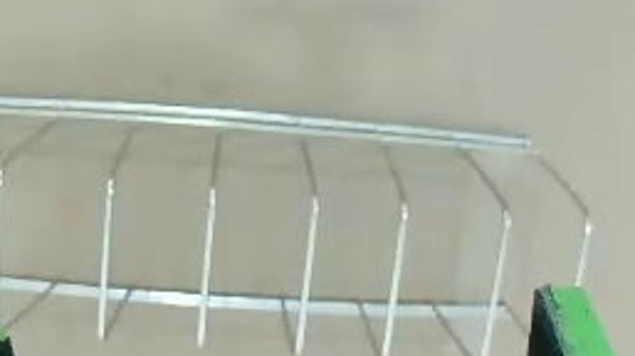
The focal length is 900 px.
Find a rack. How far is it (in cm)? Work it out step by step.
Location: (302, 216)
Edge pixels: (197, 345), (218, 106)
Span in pixels = sqrt((218 - 197)**2 + (345 - 106)**2) = 240 px
Actual span ~ 11.8 cm
Depth = focal length * actual span / span in pixels = 900 * 11.8 / 240 = 44.2 cm
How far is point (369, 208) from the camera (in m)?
0.427
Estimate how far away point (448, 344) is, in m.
0.438
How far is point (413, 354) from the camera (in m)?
0.438
